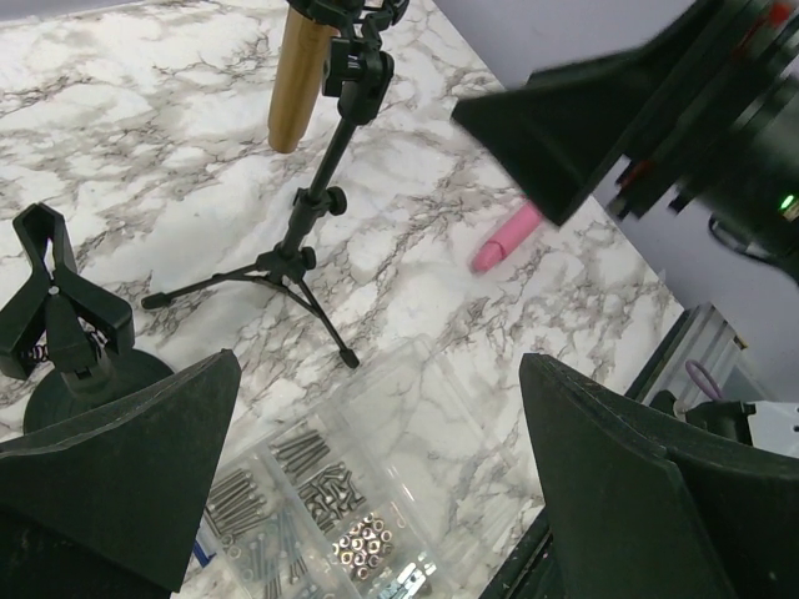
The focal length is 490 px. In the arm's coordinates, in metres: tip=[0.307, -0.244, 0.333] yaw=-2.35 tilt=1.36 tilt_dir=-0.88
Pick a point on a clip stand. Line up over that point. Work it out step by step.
Clip stand: at (88, 321)
Where the gripper would land: (245, 480)
Error right in the image ≈ -0.101 m
Error up in the image ≈ 0.041 m
Image right, in the arm's axes = (cos(yaw), sin(yaw)) = (cos(-2.35), sin(-2.35)) = (-0.703, -0.711)
Image up, in the arm's axes = (-sin(yaw), cos(yaw)) = (0.711, -0.703)
Move = error right * image right + error up * image up = -0.101 * (-0.703, -0.711) + 0.041 * (0.711, -0.703) = (0.100, 0.043) m
Target = tip + move = (0.307, -0.244) + (0.100, 0.043) = (0.407, -0.201) m
Distance to move = sqrt(0.100^2 + 0.043^2) = 0.109 m
Already lined up (within 0.02 m)? 0.109 >= 0.02, so no
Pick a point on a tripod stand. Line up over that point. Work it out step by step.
Tripod stand: at (358, 71)
Where the gripper would land: (245, 480)
Error right in the image ≈ -0.004 m
Error up in the image ≈ 0.163 m
Image right, in the arm's axes = (cos(yaw), sin(yaw)) = (cos(-2.35), sin(-2.35)) = (-0.703, -0.711)
Image up, in the arm's axes = (-sin(yaw), cos(yaw)) = (0.711, -0.703)
Move = error right * image right + error up * image up = -0.004 * (-0.703, -0.711) + 0.163 * (0.711, -0.703) = (0.119, -0.112) m
Target = tip + move = (0.307, -0.244) + (0.119, -0.112) = (0.426, -0.356) m
Distance to move = sqrt(0.119^2 + (-0.112)^2) = 0.163 m
Already lined up (within 0.02 m)? 0.163 >= 0.02, so no
